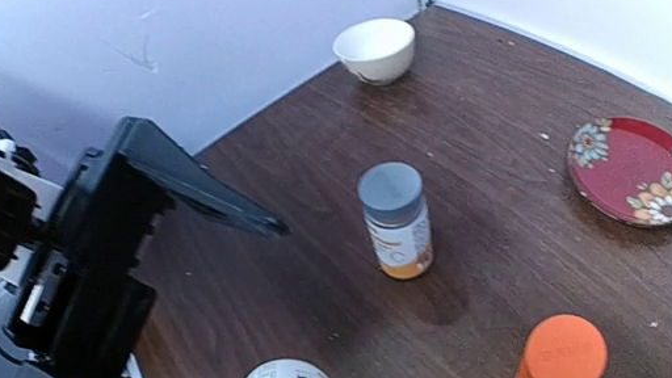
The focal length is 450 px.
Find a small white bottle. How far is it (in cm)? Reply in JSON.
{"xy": [390, 189], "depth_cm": 34.6}
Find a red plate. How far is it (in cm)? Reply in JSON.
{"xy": [635, 172], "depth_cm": 37.1}
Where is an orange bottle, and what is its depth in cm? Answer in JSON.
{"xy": [565, 356], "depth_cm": 21.9}
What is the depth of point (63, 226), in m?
0.184
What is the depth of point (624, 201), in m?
0.358
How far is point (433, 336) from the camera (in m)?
0.366
